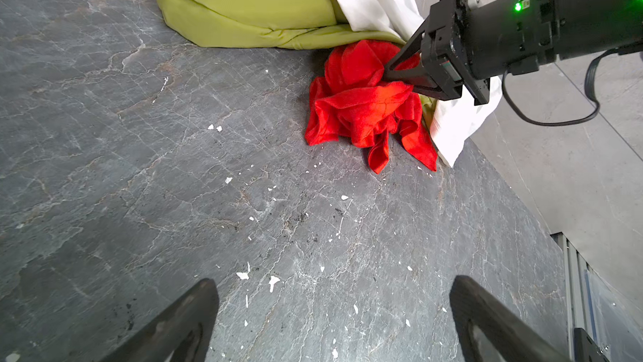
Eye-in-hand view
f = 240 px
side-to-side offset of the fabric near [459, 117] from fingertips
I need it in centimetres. Right by 18.9 centimetres
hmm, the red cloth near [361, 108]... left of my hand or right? Right
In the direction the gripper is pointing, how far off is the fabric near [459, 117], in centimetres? About 28.3 centimetres
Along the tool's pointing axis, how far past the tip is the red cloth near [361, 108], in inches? About 7.9 inches
